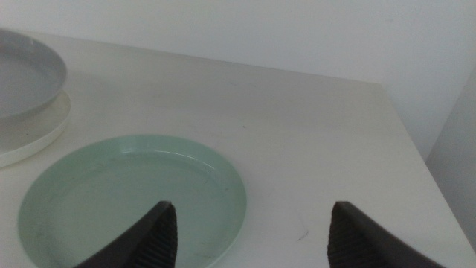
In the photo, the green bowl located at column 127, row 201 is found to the left of the gripper.
